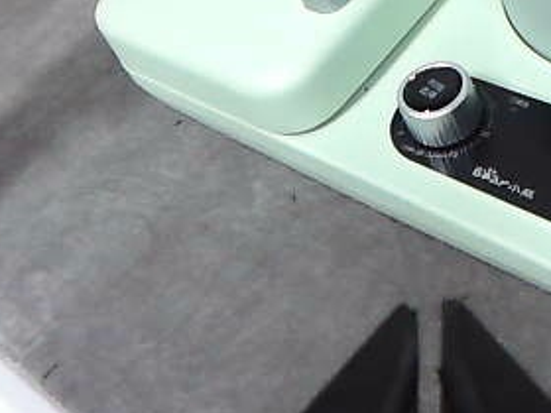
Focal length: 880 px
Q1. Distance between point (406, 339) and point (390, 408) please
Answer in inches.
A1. Looks like 0.7 inches.

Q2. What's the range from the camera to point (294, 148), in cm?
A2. About 41.0 centimeters from the camera.

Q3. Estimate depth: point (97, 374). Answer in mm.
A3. Its depth is about 452 millimeters.

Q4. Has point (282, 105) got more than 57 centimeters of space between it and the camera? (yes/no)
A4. No

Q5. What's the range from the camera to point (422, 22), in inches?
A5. It's roughly 16.7 inches from the lens.

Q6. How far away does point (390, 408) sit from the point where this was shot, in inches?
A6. Somewhere near 3.7 inches.

